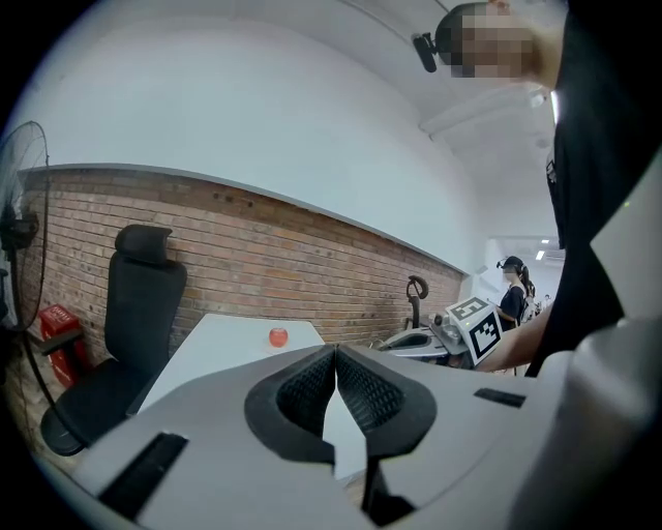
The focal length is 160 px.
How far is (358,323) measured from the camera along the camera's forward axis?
1.195 meters

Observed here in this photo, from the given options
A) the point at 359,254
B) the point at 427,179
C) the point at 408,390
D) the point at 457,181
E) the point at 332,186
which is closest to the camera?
the point at 408,390

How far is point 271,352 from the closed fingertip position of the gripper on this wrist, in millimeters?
588

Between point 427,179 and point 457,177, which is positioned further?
point 457,177

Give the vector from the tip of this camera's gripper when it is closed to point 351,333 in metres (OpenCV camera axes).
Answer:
(0.131, 0.482, 1.059)

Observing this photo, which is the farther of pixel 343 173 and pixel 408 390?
pixel 343 173

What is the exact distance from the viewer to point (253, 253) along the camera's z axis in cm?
81.2

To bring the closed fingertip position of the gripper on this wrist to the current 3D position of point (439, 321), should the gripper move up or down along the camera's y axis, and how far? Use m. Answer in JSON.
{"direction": "down", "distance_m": 0.045}

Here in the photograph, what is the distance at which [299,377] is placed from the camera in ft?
0.233

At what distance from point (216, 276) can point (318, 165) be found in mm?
834

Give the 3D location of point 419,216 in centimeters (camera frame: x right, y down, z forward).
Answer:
(76.6, -43.8, 125.9)

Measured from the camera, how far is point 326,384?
90 millimetres

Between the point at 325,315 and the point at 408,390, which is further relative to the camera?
the point at 325,315

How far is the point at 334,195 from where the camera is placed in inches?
33.87

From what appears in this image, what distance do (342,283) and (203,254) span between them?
879 millimetres

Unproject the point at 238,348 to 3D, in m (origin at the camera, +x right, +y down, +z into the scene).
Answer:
(-0.369, 0.321, 0.512)

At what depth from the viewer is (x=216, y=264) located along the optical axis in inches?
28.41

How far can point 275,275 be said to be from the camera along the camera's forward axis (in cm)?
87.6

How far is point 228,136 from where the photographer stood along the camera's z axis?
0.557 m

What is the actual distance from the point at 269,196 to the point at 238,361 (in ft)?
2.524

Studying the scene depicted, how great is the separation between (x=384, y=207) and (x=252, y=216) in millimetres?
863

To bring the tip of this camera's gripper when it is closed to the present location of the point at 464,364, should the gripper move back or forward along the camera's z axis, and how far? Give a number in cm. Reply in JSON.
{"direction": "forward", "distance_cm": 6.3}

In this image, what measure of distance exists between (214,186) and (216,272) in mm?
468

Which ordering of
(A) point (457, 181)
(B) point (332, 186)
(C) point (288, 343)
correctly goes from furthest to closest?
(A) point (457, 181)
(B) point (332, 186)
(C) point (288, 343)

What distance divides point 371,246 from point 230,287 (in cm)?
100.5

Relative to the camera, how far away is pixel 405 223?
1.175 meters

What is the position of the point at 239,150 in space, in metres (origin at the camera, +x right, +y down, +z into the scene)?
(-0.463, -0.569, 0.598)
